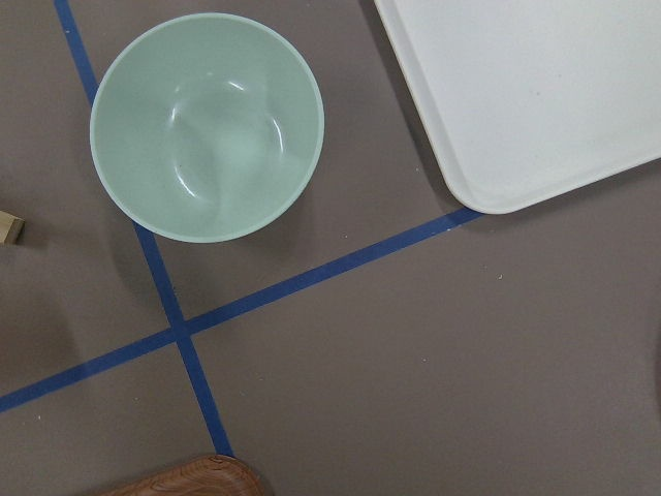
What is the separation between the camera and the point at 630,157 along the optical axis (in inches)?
12.24

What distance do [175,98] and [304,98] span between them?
0.09m

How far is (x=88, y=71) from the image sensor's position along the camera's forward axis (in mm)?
336

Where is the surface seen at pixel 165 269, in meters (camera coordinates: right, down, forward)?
(-0.111, 0.013, 0.322)

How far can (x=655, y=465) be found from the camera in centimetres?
30.0

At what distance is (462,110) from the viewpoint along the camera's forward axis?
32.1cm

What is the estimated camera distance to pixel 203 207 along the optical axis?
31.1 centimetres

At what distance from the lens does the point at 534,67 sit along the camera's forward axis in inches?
12.72

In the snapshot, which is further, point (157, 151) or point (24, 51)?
point (24, 51)

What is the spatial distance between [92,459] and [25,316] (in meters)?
0.10

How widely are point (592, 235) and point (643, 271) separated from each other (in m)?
0.04

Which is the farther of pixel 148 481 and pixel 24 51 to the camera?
pixel 24 51

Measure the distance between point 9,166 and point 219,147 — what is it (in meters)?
0.15

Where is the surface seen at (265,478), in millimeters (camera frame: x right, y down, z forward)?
(-41, 147, 308)

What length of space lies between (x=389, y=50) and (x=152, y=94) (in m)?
0.16

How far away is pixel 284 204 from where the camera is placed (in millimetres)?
264

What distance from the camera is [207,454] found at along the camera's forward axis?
12.22 inches

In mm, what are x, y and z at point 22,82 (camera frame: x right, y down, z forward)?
(-218, -119, 337)

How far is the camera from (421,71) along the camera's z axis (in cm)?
32.4

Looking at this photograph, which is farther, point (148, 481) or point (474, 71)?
point (474, 71)

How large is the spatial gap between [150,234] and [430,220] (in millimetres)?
188
